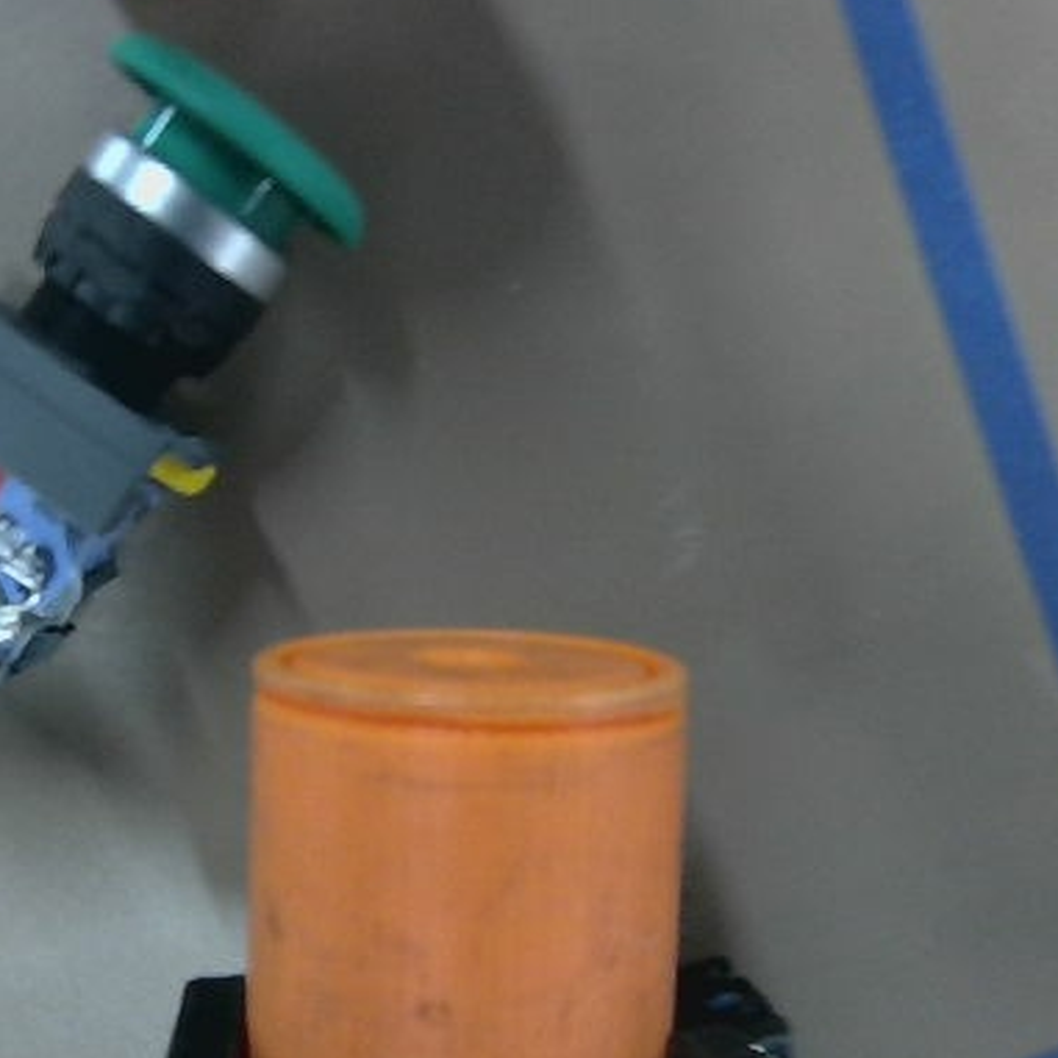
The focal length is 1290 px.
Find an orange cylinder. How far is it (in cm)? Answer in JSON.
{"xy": [467, 792], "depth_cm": 12.5}
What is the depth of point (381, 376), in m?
0.188
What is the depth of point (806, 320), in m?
0.190
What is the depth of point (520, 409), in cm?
18.9
